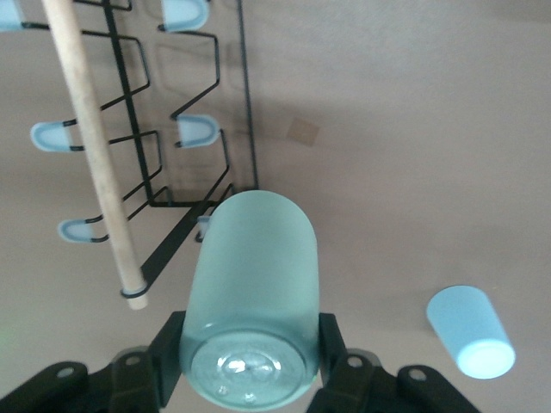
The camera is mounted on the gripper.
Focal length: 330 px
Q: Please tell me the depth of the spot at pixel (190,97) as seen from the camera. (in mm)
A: I'd estimate 348 mm.
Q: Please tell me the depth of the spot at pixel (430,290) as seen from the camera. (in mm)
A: I'd estimate 418 mm.
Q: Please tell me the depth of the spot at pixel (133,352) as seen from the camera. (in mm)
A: I'd estimate 118 mm.
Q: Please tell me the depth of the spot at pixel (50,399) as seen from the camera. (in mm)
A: I'd estimate 95 mm.
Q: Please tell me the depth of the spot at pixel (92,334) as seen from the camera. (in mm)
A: I'd estimate 505 mm.
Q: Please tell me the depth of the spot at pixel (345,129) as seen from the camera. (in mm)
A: I'd estimate 348 mm.
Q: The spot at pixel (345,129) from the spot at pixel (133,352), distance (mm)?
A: About 293 mm.
